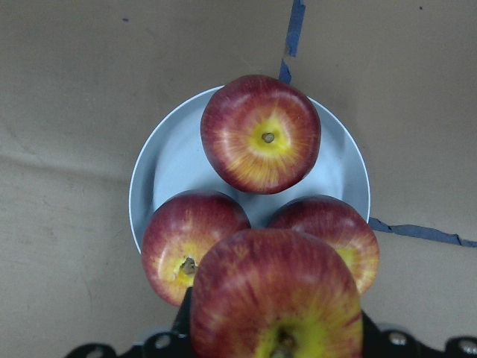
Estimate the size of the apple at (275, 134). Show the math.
Physical span ~ 7.5 cm
Opposite edges: (200, 134), (320, 134)
Apparent span = 320 - 200 = 120 px
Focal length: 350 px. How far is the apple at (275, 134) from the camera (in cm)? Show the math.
Depth = focal length * physical span / apparent span = 350 * 7.5 / 120 = 21.9 cm
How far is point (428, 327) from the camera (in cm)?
30.4
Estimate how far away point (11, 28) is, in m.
0.256
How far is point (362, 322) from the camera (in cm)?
11.8
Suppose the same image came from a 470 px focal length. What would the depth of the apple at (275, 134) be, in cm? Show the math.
Depth = focal length * physical span / apparent span = 470 * 7.5 / 120 = 29.4 cm
